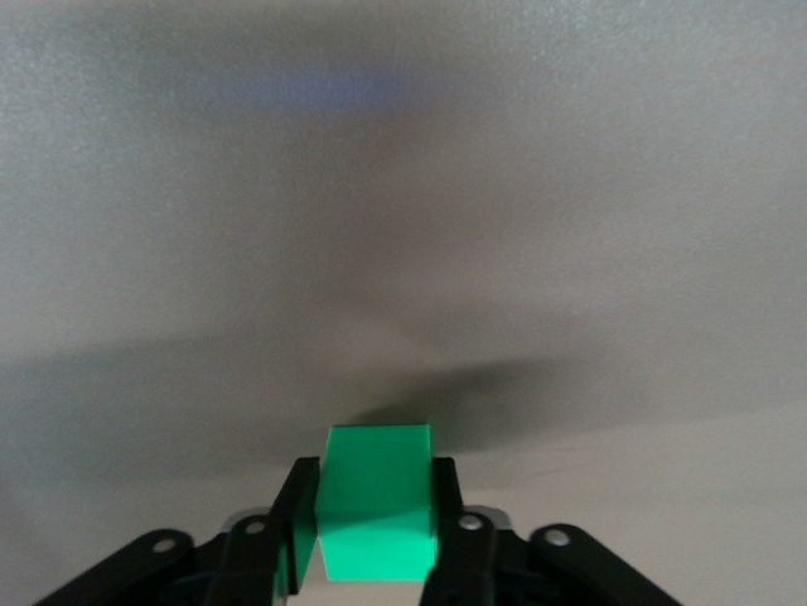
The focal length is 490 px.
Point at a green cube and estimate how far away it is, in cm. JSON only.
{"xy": [376, 499], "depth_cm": 14.3}
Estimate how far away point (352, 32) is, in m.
0.117
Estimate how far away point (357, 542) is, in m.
0.144
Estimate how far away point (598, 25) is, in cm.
11.5
